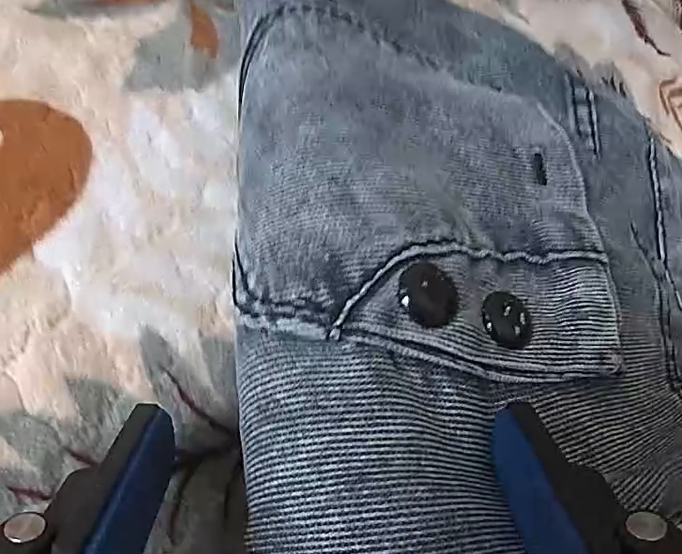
distance camera the point at (446, 336)
A. 25.3 cm
B. 2.9 cm
C. 5.9 cm
D. 12.3 cm
Answer: D. 12.3 cm
Tell me the distance from the viewpoint to the point at (416, 487).
A. 10.2 cm
B. 20.6 cm
Answer: A. 10.2 cm
Depth check: which is nearer the camera, the point at (166, 155) or the point at (385, 88)?
A. the point at (166, 155)
B. the point at (385, 88)
Answer: B. the point at (385, 88)
In this picture, how far from the camera is the point at (200, 290)?
A. 15.6 cm
B. 32.5 cm
C. 67.7 cm
D. 141.2 cm
Answer: A. 15.6 cm
How far back from the lens is the point at (501, 178)?
A. 26.6 cm
B. 15.6 cm
Answer: B. 15.6 cm
Estimate the distance between the camera and the point at (371, 363).
A. 11.4 cm
B. 22.9 cm
Answer: A. 11.4 cm
